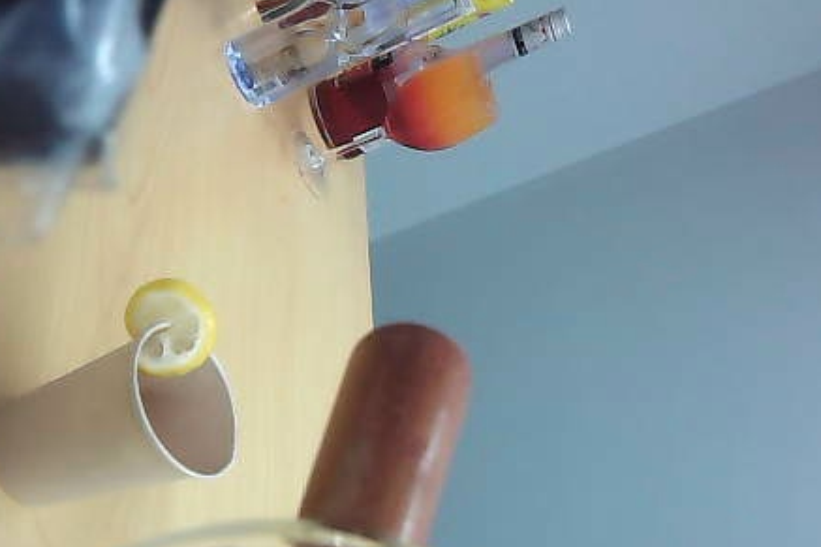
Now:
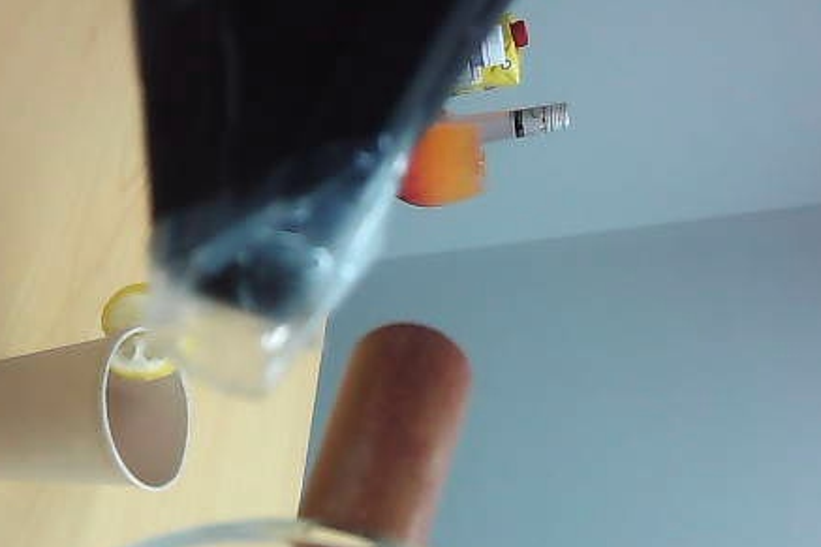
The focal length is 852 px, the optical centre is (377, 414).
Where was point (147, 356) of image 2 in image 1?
[175, 350]
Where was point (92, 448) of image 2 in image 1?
[143, 451]
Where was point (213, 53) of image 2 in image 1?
moved
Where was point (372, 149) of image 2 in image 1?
moved
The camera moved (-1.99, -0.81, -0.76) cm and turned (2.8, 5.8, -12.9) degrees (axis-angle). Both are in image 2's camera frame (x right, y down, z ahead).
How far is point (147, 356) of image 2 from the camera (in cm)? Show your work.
Match in image 1: (175, 350)
Lens distortion: small
Without the rotation = (175, 350) rotated by (-2.8, -5.8, 12.9) degrees = (98, 336)
Parallax in x = 98 − 147 = -49 px
Pixels from centre = 98 − 377 = -279 px
Depth = (focal length × move right − pixels from centre × move ahead) ÷ parallax = (852 × (-1.99) − (-279) × (-0.76)) ÷ (-49) = (-1695.48 − 212.04) ÷ (-49) = -1907.52 ÷ (-49) = 38.9 cm
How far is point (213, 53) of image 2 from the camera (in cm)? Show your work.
Match in image 1: it moved, so can't triangulate
Depth by eye ≈ 6.0 cm
